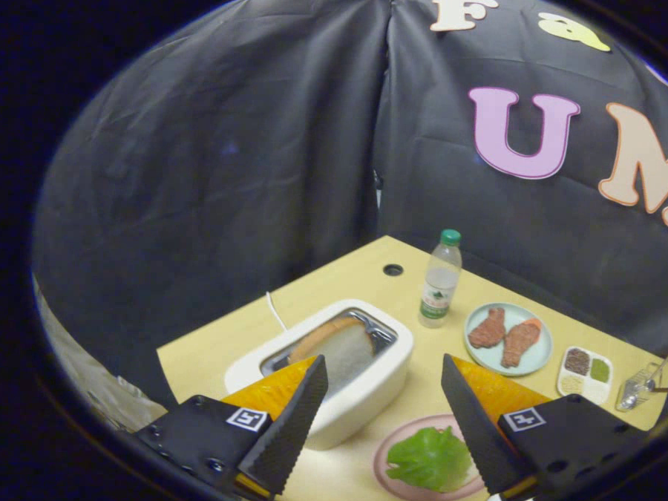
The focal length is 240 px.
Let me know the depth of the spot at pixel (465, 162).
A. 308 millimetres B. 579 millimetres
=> B
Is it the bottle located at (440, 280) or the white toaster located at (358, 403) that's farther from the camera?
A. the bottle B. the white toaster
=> A
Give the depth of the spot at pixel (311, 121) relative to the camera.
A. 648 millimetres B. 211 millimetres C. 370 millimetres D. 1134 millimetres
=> A
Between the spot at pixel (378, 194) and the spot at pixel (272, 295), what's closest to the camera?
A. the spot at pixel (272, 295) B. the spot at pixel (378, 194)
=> A
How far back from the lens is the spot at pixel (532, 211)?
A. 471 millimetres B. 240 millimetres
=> A
